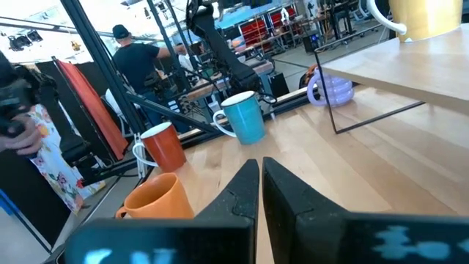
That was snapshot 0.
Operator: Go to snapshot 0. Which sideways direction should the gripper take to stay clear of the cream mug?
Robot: left
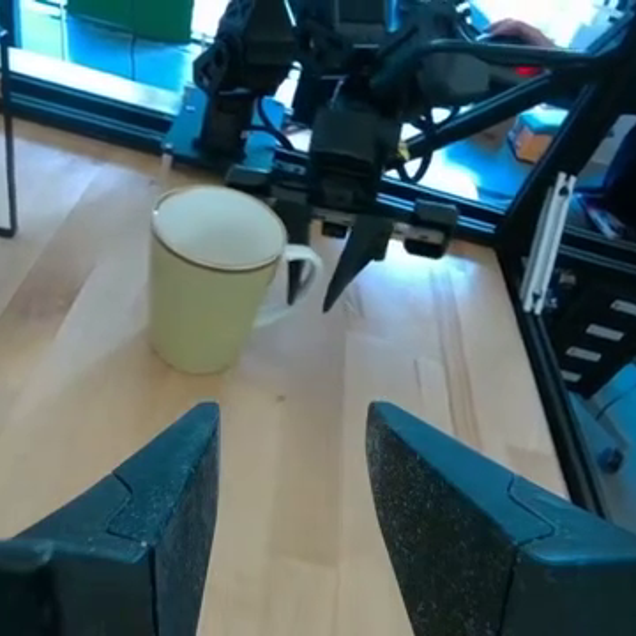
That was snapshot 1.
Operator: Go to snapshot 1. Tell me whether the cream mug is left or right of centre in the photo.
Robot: left
